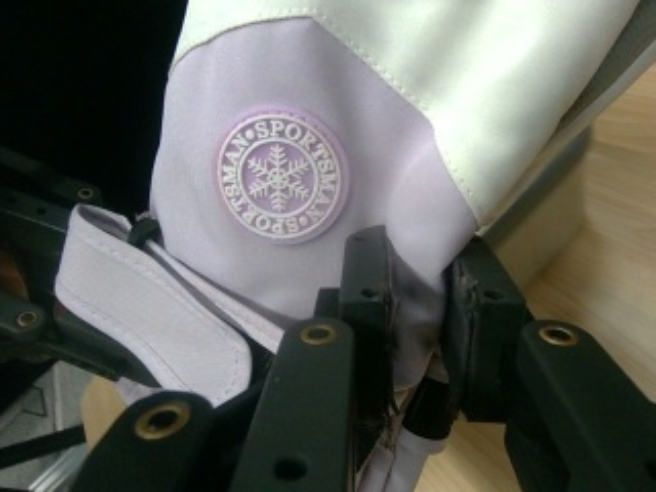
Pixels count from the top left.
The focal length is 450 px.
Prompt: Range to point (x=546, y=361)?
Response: 0.062 metres

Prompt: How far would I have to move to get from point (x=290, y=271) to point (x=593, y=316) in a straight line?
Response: 0.215 metres

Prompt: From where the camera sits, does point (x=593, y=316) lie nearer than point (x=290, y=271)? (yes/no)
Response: No

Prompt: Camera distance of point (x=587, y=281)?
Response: 0.259 metres

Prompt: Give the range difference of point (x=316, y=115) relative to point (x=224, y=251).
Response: -0.023 metres

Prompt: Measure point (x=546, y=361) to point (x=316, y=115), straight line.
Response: 0.062 metres

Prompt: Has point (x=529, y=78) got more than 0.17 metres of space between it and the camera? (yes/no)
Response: No

